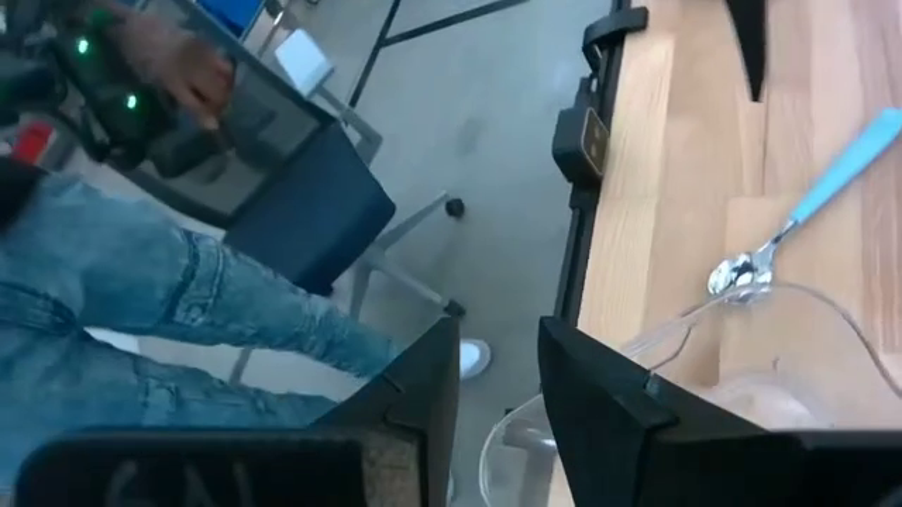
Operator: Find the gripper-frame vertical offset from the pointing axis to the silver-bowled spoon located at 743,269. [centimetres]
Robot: 5.1 centimetres down
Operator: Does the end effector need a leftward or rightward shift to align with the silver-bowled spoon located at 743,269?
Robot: Right
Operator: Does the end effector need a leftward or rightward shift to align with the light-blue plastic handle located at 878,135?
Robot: Right
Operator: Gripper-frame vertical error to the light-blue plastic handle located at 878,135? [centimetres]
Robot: 2.8 centimetres up
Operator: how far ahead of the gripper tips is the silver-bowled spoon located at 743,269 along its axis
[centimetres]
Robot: 16.7 centimetres
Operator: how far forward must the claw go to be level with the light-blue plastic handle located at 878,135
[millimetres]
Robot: 190 millimetres
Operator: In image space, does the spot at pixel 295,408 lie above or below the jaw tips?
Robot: Below
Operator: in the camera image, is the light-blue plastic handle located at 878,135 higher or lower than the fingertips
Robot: Higher
